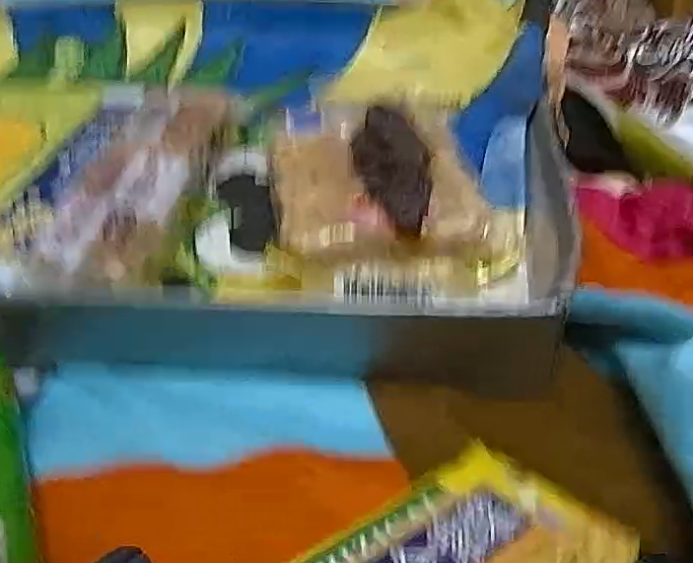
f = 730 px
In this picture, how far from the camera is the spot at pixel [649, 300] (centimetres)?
Estimated at 18.3 centimetres.
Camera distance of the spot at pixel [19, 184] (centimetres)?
Around 30.3 centimetres.
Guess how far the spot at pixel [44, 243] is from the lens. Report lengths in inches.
Roughly 8.9 inches from the viewpoint.
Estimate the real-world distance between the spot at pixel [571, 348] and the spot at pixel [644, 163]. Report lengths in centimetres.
Just about 11.6 centimetres.
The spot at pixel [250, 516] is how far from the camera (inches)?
That's 6.5 inches.
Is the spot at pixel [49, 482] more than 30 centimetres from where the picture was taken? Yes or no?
No
